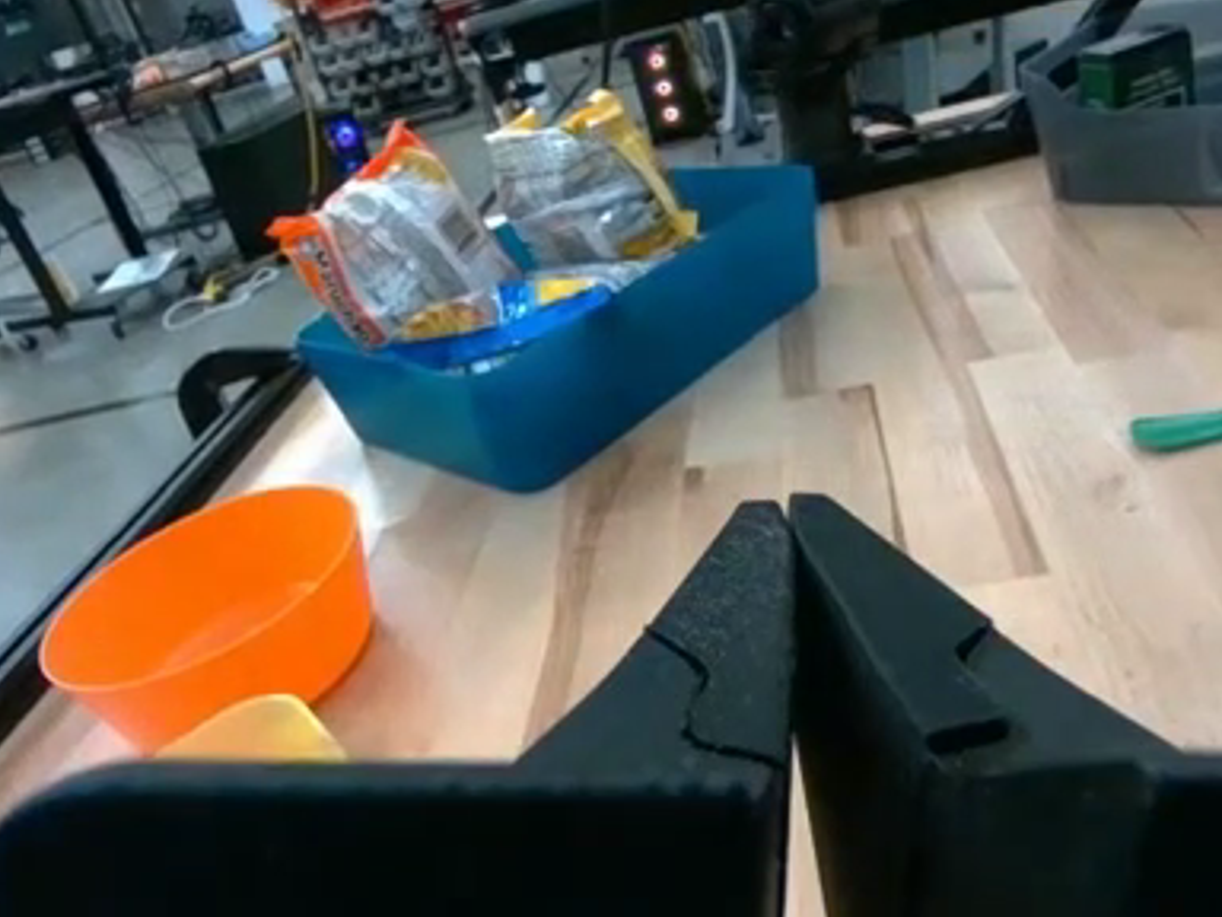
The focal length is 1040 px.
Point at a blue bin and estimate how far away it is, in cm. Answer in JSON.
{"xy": [507, 425], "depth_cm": 45.9}
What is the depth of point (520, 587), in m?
0.410
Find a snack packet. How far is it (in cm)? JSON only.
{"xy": [396, 253], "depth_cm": 55.0}
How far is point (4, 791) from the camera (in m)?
0.379
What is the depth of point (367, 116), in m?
4.849
